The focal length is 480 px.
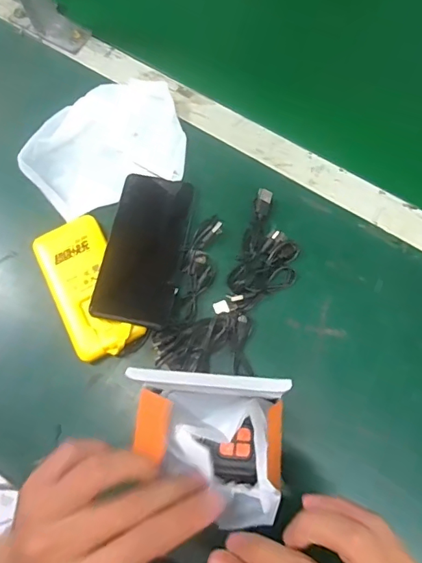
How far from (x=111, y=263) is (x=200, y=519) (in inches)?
10.01

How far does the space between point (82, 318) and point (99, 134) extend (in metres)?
0.195

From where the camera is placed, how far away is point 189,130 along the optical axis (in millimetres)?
516

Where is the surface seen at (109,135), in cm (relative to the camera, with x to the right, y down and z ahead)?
(-10.8, -15.5, 49.8)

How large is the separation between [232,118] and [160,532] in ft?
1.356

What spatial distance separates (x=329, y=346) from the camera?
45.1 centimetres

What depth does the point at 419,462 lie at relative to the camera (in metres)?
0.417

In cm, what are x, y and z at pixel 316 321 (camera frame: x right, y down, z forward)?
(9.8, 3.6, 45.5)

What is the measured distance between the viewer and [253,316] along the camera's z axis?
456 mm

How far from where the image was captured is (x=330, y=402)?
1.462 feet

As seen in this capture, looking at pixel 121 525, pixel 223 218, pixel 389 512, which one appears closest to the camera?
pixel 121 525

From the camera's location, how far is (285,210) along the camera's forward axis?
48.6 cm

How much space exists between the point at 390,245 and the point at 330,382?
0.145 m

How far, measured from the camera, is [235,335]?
1.477 ft

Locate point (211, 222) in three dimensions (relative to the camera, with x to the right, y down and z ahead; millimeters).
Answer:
(0, -60, 484)

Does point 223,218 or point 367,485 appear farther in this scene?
point 223,218

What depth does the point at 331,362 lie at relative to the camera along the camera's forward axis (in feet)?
1.475

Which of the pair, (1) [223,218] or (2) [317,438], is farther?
(1) [223,218]

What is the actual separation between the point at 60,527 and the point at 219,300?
9.81 inches

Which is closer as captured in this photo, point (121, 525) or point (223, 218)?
point (121, 525)

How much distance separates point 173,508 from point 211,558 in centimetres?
3.2

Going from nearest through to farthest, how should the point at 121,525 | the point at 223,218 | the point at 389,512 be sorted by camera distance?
the point at 121,525 < the point at 389,512 < the point at 223,218

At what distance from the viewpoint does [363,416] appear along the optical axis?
43.8 cm
